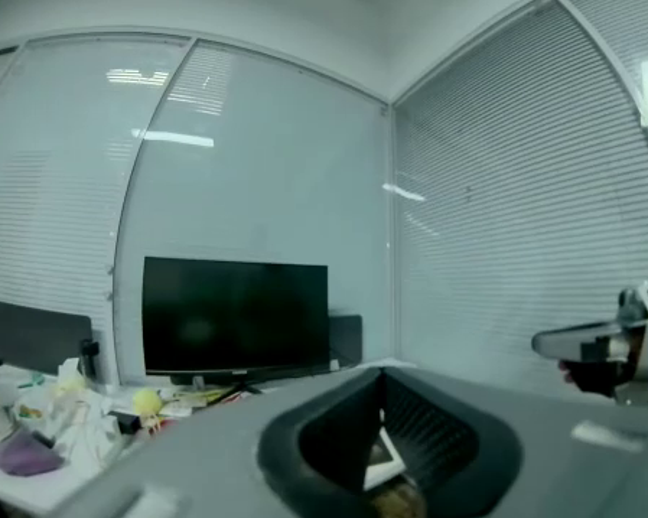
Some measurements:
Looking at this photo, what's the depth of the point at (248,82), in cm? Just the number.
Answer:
87.6
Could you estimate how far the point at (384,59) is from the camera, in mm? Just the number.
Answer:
1206
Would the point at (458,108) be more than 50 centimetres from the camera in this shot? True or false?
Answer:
true
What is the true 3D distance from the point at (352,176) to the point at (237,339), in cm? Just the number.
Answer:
87.3
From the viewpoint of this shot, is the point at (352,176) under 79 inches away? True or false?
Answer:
true
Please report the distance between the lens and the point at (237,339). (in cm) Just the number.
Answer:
63.8
